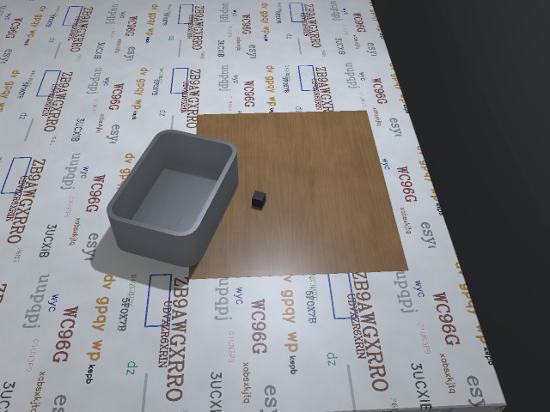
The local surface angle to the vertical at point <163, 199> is 90 degrees.
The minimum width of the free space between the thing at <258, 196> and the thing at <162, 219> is 0.035 m.
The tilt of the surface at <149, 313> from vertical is 90 degrees.
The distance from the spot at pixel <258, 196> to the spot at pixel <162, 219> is 0.149 m.
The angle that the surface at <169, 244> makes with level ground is 90 degrees.
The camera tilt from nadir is 42 degrees.
